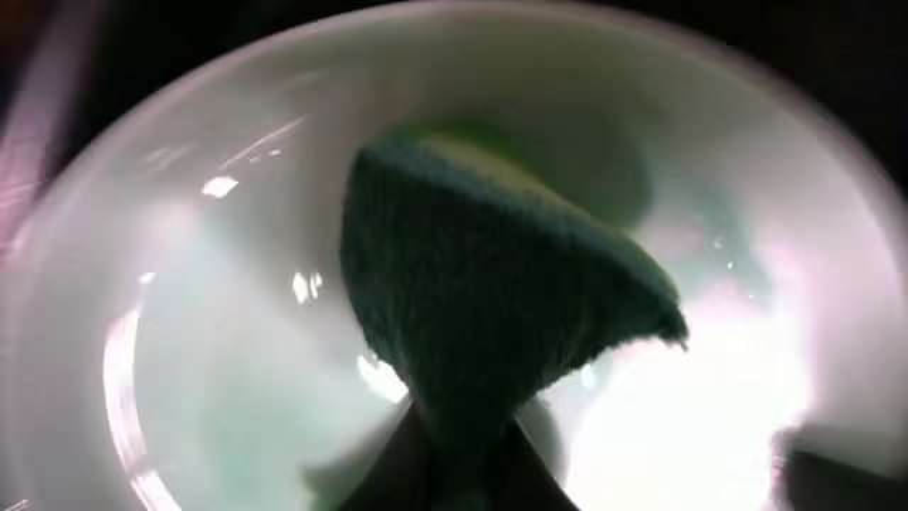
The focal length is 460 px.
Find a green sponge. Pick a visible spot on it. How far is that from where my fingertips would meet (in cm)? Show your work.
Where the fingertips would meet: pixel (453, 419), depth ≈ 9.5 cm
Green sponge: pixel (500, 286), depth ≈ 8.5 cm
Ahead = object depth − fingertip depth = 8.5 − 9.5 = -1.0 cm
Right of the fingertips ≈ 0.9 cm
Down from the fingertips ≈ -2.8 cm
Distance = √(ahead² + right² + down²) = √((-1.0)² + 0.9² + (-2.8)²) = 3.1 cm
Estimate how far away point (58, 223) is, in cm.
9.3
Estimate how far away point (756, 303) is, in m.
0.11
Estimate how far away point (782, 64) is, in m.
0.09
